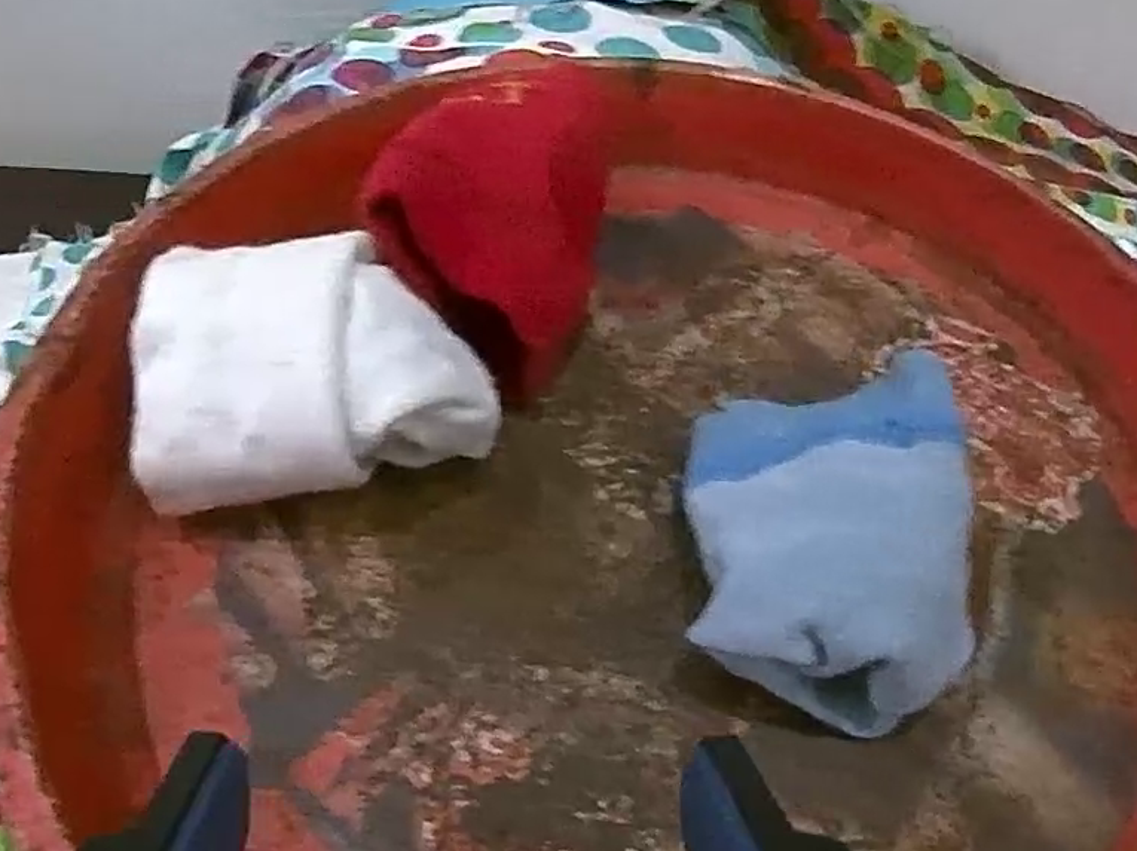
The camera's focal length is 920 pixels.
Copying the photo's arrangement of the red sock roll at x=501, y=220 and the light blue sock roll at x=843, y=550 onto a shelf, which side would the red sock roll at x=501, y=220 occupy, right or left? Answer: left
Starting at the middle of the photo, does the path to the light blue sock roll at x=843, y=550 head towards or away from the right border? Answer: towards
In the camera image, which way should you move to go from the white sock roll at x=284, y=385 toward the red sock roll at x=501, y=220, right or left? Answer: right
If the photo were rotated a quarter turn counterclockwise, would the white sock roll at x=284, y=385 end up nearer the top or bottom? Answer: bottom
